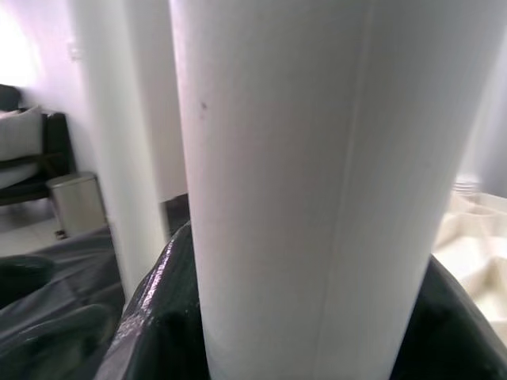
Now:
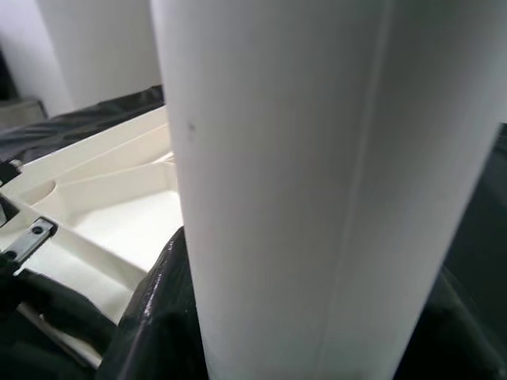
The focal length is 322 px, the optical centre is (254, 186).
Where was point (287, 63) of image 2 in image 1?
out of view
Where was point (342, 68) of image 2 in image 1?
out of view
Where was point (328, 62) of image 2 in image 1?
out of view
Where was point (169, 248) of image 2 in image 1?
on the gripper
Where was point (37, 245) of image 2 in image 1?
out of view
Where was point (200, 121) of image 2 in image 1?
moved
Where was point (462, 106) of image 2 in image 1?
out of view
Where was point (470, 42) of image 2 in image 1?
out of view
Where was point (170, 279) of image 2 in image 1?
on the gripper
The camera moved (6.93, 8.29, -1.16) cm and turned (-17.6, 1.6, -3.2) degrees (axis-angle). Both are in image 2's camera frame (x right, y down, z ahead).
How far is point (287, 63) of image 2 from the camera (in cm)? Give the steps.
In image 1: out of view, so can't triangulate
Depth by eye: about 4.0 cm
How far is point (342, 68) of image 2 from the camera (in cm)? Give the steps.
In image 1: out of view, so can't triangulate
Depth by eye: about 4.0 cm
